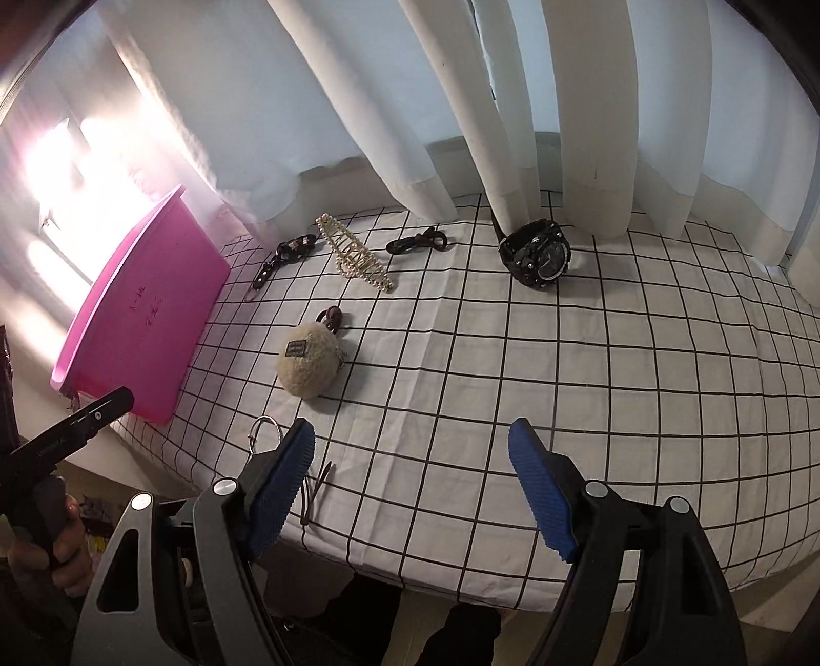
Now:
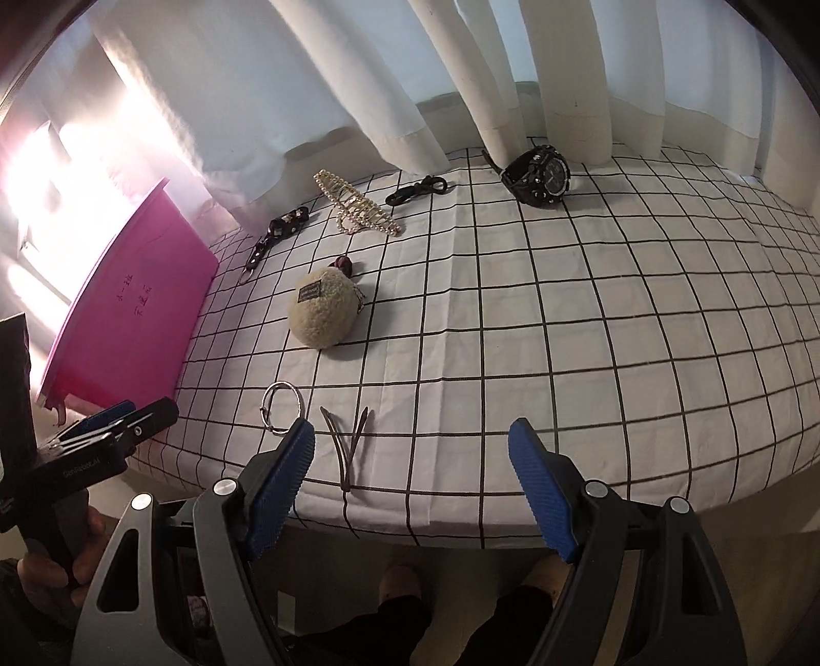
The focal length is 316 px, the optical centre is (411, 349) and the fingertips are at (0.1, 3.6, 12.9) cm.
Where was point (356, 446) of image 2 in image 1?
[318, 490]
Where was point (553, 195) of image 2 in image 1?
[546, 279]
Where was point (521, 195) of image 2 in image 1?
[514, 274]
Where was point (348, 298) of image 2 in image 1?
[328, 361]
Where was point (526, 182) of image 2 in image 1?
[519, 264]
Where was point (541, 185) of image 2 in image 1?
[534, 270]
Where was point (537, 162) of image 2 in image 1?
[535, 246]
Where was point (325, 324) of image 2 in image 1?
[306, 382]
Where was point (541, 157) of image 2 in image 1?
[540, 241]
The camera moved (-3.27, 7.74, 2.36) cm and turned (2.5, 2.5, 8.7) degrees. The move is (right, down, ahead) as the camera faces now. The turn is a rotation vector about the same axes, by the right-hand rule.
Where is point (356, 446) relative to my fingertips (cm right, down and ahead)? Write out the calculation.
Match in image 1: (318, 490)
Lens distortion: too large to triangulate
Depth by eye: about 21.9 cm
Right of the camera: about -4.0 cm
Down from the camera: about 7.1 cm
Offset = (right, down, depth) - fingertips = (-4.0, 7.1, 21.9) - (0.1, 3.6, 12.9) = (-4.1, 3.5, 9.0) cm
Would closing now pinch that exact spot? no
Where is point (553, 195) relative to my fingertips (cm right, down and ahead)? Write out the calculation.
Match in image 1: (546, 279)
Lens distortion: too large to triangulate
Depth by eye: about 25.5 cm
Right of the camera: about 13.6 cm
Down from the camera: about -14.8 cm
Offset = (right, down, depth) - fingertips = (13.6, -14.8, 25.5) - (0.1, 3.6, 12.9) = (13.5, -18.4, 12.6) cm
Would closing now pinch that exact spot? no
